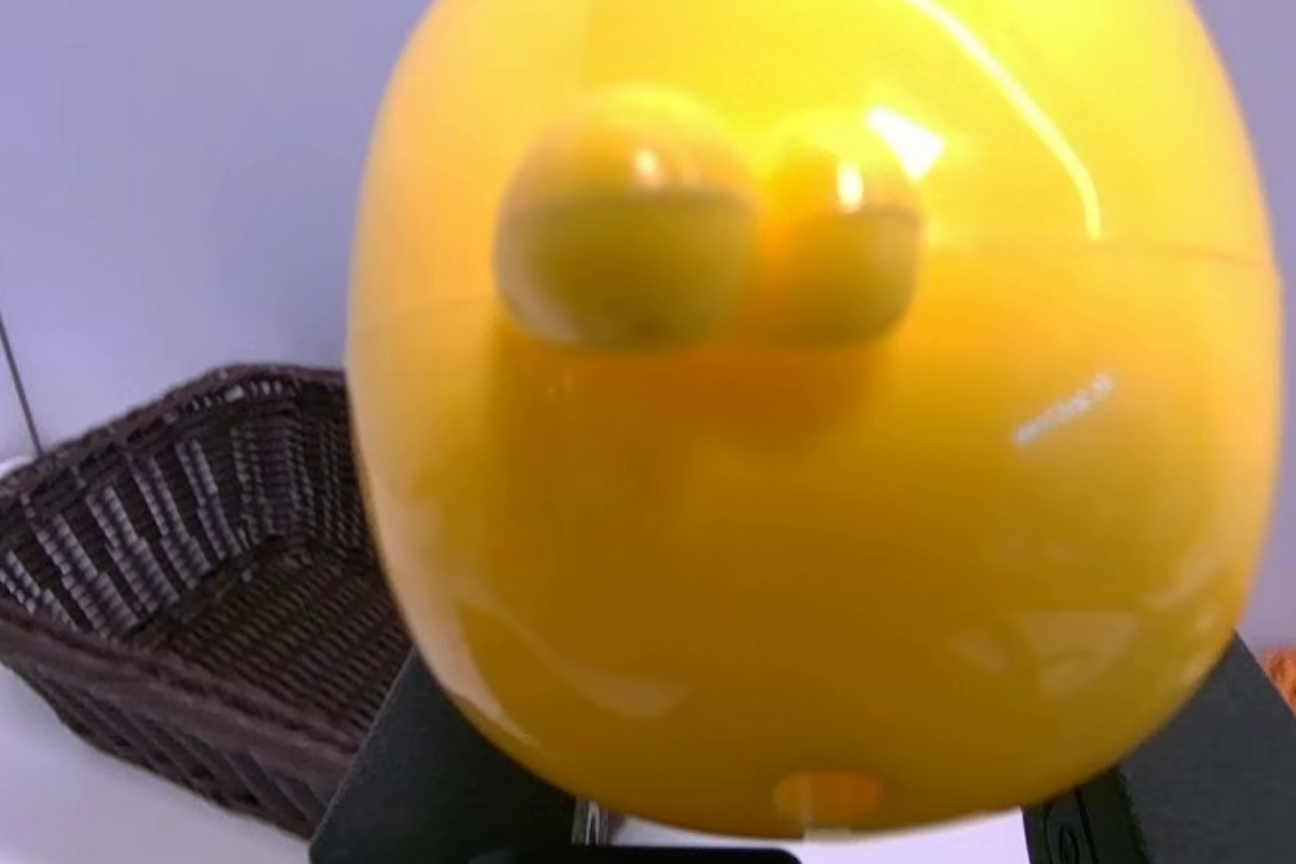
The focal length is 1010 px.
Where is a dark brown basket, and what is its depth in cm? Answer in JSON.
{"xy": [151, 568], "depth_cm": 46.1}
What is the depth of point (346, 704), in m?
0.424
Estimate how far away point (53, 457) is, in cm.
43.2
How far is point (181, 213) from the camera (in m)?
0.517
